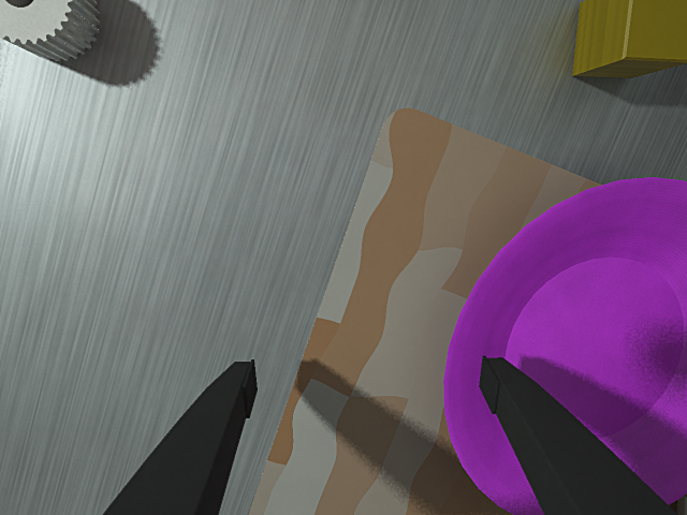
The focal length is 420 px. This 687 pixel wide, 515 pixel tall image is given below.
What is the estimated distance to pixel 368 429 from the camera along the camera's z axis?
213mm

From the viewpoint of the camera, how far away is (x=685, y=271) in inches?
8.37

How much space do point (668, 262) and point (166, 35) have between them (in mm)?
254

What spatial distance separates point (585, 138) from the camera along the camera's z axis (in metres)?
0.199

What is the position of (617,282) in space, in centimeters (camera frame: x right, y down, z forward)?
(13.9, 1.3, 21.2)

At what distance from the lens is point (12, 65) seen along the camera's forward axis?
0.159 meters

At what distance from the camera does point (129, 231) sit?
0.177 metres

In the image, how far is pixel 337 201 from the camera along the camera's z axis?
0.616 feet

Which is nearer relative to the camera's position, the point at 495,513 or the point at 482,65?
the point at 482,65

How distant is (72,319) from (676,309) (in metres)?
0.295

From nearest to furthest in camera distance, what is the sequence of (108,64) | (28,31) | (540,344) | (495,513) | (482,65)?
(28,31) < (108,64) < (482,65) < (540,344) < (495,513)

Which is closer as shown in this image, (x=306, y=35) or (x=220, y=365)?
(x=306, y=35)

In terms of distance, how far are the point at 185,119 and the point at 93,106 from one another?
35 millimetres

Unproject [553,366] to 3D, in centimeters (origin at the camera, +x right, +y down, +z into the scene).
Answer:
(10.8, 5.6, 21.7)

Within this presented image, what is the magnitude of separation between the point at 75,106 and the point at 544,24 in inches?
7.89

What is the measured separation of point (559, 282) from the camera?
207mm

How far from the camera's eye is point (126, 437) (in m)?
0.195
